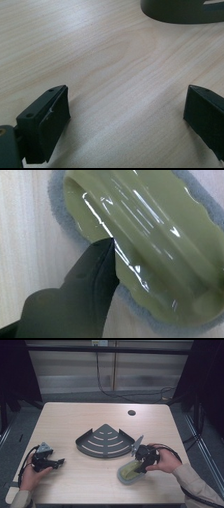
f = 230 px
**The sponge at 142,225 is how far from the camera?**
Somewhere near 10.2 cm.

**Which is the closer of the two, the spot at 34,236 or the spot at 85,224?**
The spot at 85,224, it seems.

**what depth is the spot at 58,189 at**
About 15.9 cm.

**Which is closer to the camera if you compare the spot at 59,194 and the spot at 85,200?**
Pretty sure it's the spot at 85,200.

